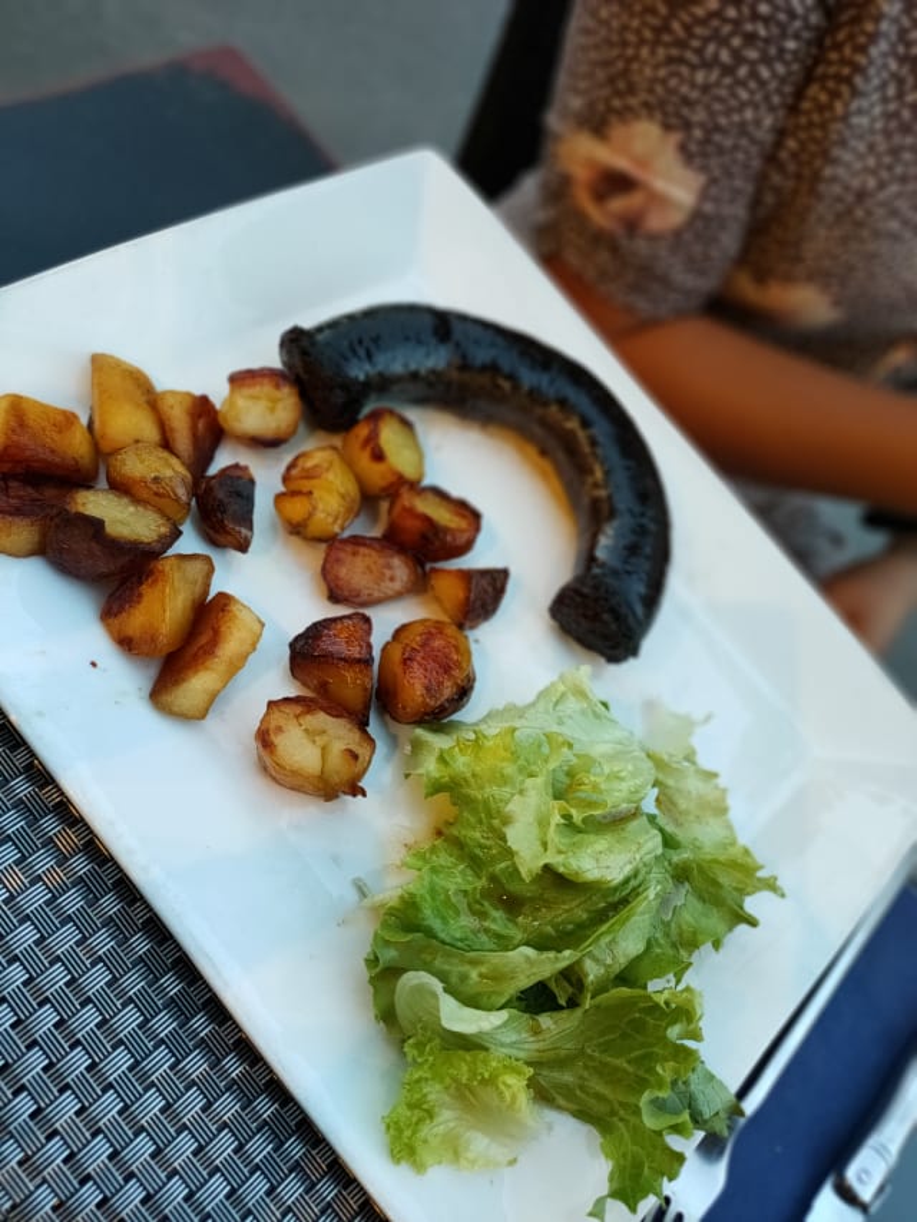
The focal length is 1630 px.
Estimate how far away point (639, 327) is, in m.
0.691
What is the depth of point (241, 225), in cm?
55.3
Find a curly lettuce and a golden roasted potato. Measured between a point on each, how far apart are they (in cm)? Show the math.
Curly lettuce: at (560, 939), depth ≈ 46.2 cm
Golden roasted potato: at (106, 535), depth ≈ 46.4 cm
Gap across the image ≈ 17.2 cm
Depth gap = 46.4 - 46.2 = 0.2 cm
Straight-line distance = √(gap across the image² + depth gap²) = √(17.2² + 0.2²) = 17.2 cm
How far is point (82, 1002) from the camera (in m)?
0.429
